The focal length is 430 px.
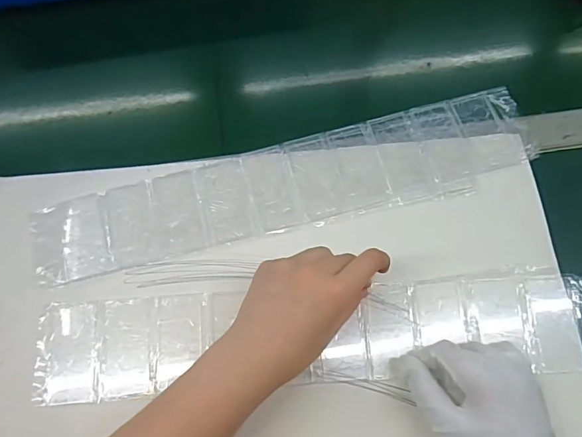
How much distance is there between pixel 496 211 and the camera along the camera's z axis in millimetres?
419

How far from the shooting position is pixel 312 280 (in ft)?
1.040

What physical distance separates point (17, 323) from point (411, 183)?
38.3 cm

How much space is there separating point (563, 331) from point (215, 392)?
0.304m

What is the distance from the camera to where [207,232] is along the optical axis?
41.1 centimetres

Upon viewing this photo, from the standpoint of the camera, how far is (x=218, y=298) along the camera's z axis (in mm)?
390

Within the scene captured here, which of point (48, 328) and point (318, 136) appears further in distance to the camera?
point (318, 136)

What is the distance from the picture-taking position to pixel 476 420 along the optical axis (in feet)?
1.014

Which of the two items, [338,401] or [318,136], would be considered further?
[318,136]

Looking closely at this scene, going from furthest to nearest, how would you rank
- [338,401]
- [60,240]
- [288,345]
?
[60,240] → [338,401] → [288,345]

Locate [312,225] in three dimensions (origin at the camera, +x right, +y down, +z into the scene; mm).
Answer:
(21, 6, 411)

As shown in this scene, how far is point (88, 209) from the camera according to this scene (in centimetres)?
41.5

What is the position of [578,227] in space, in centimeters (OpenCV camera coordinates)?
(27.0, 0.9, 40.9)

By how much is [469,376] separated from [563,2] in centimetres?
49.8

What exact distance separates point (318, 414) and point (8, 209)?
0.343 m

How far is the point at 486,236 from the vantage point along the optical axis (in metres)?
0.412

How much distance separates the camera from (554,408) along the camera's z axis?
0.361 m

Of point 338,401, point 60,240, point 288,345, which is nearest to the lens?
point 288,345

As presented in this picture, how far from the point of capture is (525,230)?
0.413 metres

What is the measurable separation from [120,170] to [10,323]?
0.551ft

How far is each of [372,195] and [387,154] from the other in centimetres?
4.8

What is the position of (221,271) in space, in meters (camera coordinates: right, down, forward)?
(-0.065, 0.049, 0.401)
